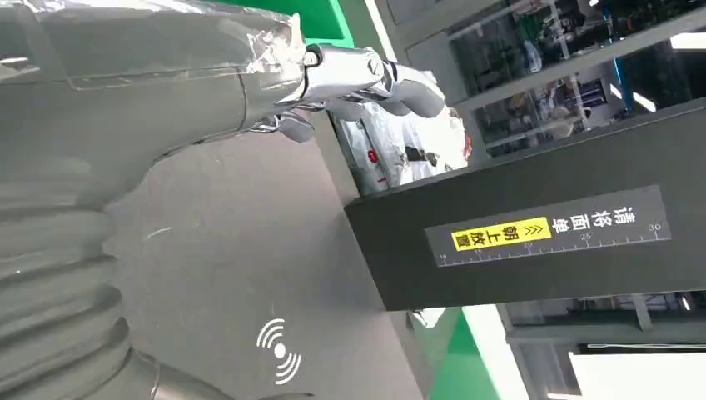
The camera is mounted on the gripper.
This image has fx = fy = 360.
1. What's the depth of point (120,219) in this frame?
0.213 m
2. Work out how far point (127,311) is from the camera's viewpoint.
0.205 m
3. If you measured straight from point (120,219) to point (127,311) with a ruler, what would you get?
0.054 m
